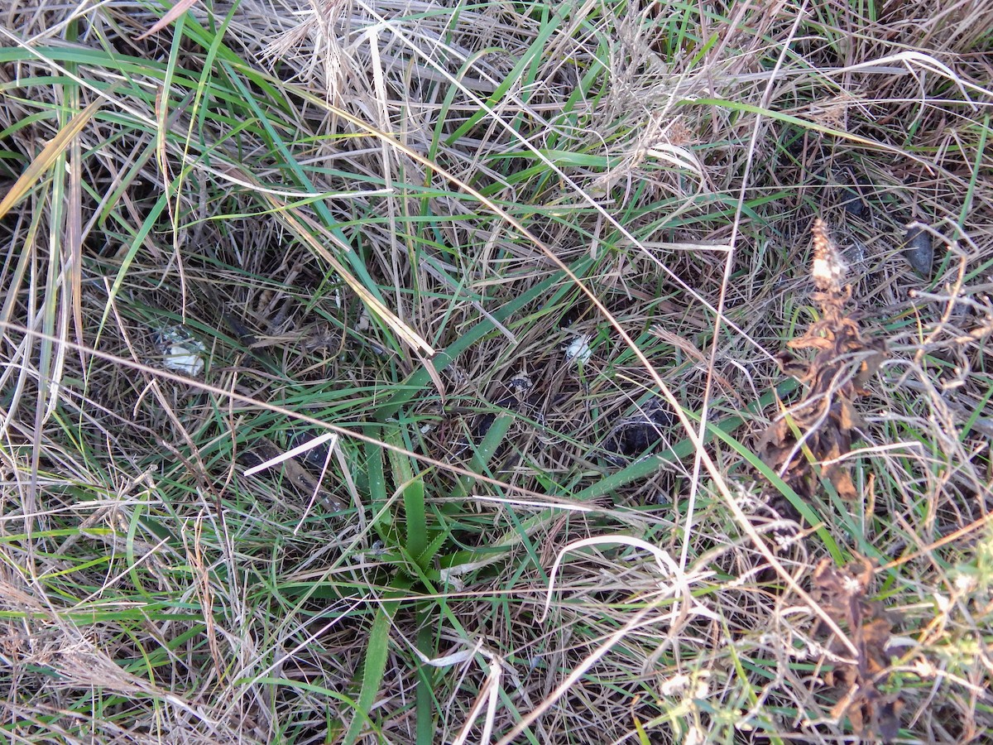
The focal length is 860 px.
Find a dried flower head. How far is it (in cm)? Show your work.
Position in the image: (826, 260)
Edges: (817, 218), (835, 294)
Apparent span = √((835 − 817)² + (294 − 218)²) = 78 px
True span ≈ 5.0 cm
Depth = focal length × true span ÷ apparent span = 860 × 5.0 ÷ 78 = 55.1 cm
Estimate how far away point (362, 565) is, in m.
0.744
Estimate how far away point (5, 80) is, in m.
0.740
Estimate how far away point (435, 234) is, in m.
0.784
